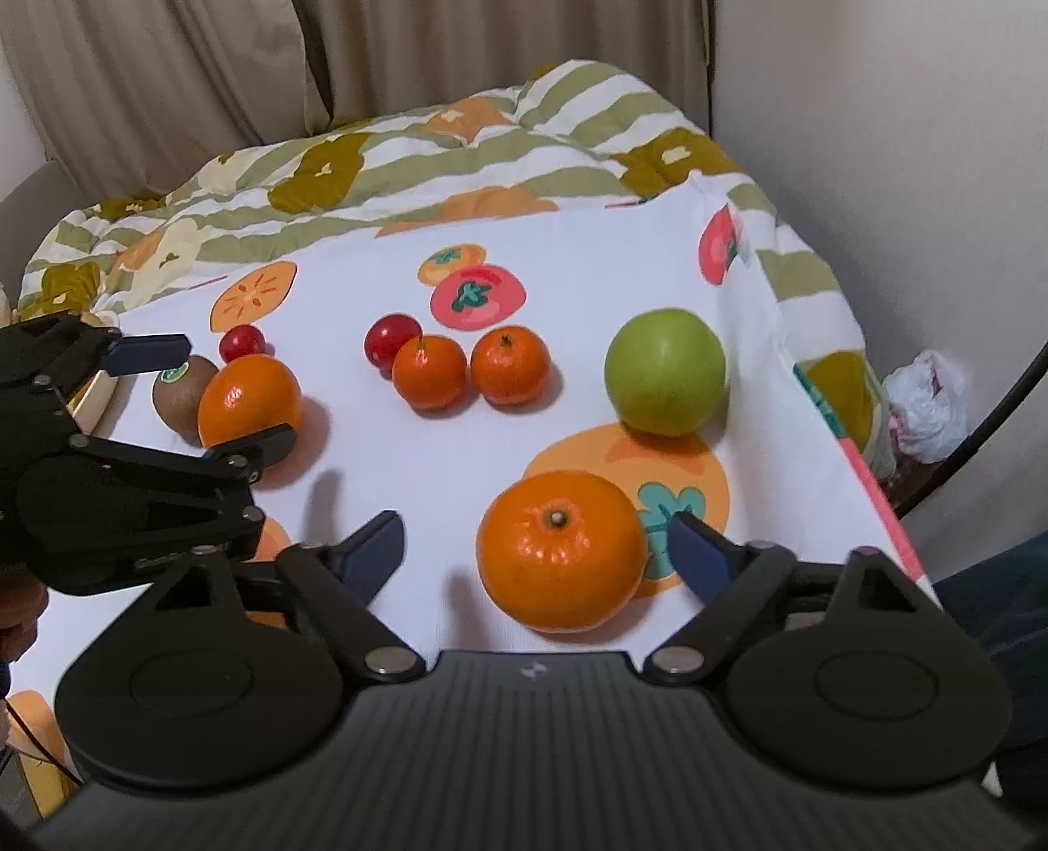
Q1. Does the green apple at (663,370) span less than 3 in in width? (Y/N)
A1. Y.

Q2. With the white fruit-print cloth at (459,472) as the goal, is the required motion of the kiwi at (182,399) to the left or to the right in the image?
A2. Right.

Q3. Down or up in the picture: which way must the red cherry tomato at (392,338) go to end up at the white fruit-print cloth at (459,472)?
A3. Down.

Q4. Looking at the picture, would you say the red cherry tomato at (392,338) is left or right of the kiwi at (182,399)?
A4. Right.

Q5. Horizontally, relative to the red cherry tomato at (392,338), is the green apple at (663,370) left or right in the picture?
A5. Right.

